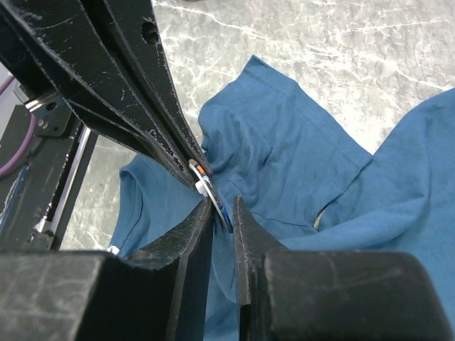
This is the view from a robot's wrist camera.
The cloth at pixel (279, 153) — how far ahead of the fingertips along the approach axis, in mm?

114 millimeters

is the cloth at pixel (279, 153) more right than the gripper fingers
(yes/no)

yes

